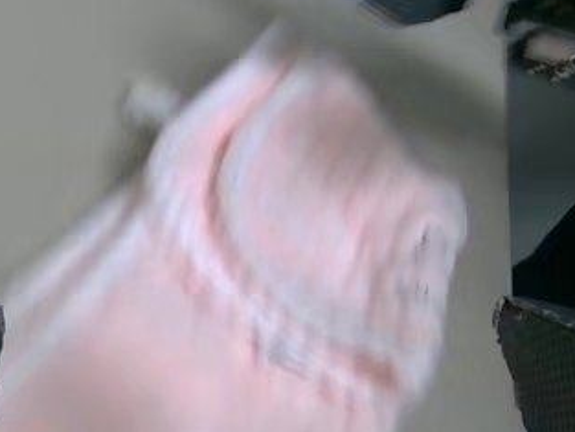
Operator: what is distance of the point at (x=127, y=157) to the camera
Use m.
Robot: Depth: 0.274 meters.
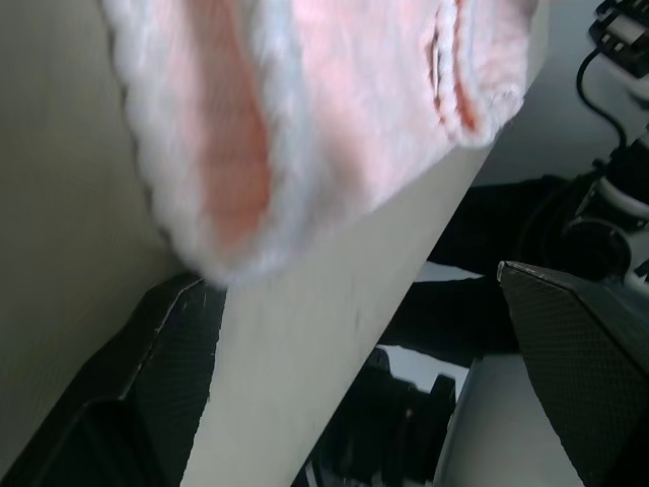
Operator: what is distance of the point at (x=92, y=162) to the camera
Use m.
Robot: Depth: 0.068 meters.
